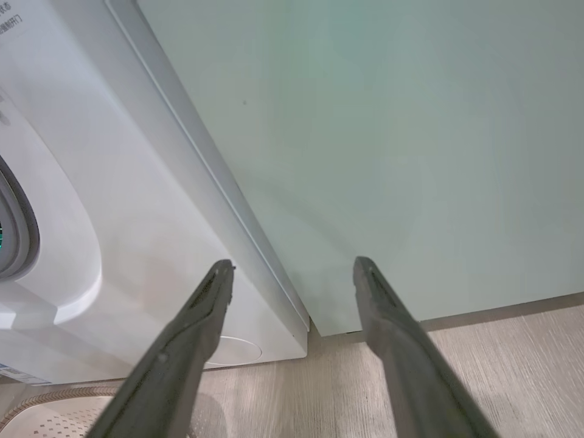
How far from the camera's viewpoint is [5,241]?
293 mm

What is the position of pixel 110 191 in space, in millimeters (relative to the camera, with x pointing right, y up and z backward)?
(-138, 21, -223)

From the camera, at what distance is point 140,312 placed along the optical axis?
1.158ft

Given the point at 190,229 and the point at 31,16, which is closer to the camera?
the point at 31,16

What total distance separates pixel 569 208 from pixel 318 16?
0.266 meters

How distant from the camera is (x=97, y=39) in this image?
0.162 m

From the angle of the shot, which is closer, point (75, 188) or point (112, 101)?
point (112, 101)

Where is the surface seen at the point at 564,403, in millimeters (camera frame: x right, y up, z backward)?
(330, -222, -343)

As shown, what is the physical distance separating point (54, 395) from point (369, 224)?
1.623 ft

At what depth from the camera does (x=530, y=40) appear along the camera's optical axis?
0.163m

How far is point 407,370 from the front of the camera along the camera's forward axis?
6.6 centimetres

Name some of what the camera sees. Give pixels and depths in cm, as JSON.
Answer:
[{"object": "washing machine", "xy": [115, 182], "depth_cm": 21.8}]

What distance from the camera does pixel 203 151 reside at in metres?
0.243

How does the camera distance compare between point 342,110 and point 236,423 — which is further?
point 236,423

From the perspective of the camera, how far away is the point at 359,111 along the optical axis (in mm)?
190

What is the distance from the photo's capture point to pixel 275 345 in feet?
1.386

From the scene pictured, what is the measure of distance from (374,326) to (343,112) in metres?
0.147

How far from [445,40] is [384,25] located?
0.120 feet
